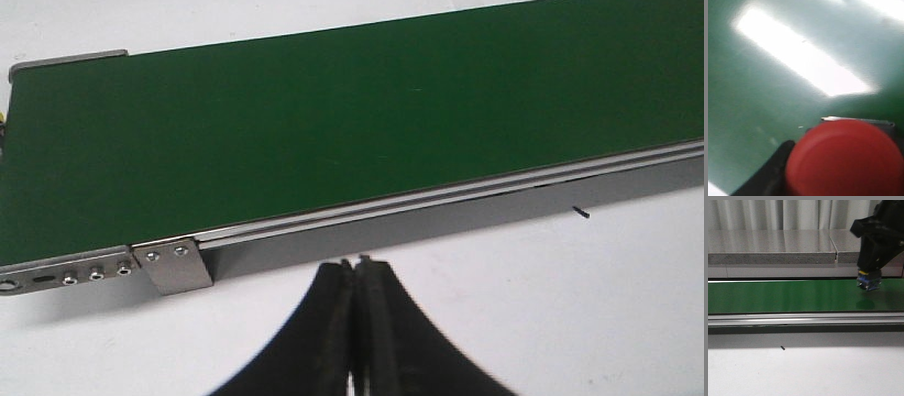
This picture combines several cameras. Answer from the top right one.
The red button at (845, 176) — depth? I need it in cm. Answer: Approx. 8.7 cm.
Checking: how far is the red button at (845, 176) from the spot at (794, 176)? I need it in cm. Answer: Approx. 1.5 cm.
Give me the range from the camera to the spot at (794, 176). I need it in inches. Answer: Approx. 3.6 in.
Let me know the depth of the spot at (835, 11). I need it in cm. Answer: Approx. 18.2 cm.
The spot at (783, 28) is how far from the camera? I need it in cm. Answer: Approx. 18.9 cm.
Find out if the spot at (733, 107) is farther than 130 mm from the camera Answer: Yes.
